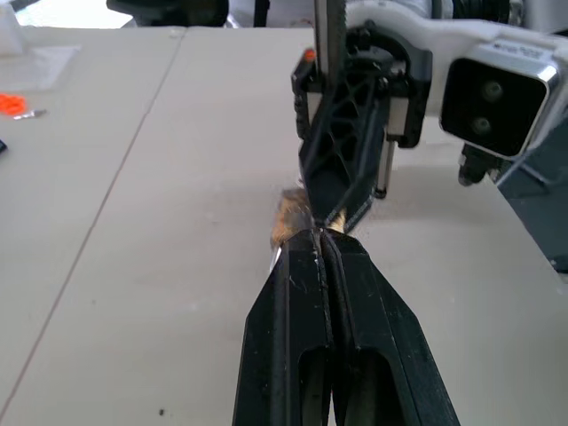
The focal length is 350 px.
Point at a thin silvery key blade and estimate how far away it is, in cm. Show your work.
Pixel: (328, 31)
Opposite edges: (315, 44), (344, 43)
Size in the image = sqrt((344 - 315)^2 + (44 - 43)^2) = 29 px
Actual size ≈ 1.2 cm
Distance = focal length * actual size / size in the image = 350 * 1.2 / 29 = 14.5 cm
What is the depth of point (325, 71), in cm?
14.4
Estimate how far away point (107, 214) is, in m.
0.310
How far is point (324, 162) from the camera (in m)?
0.118
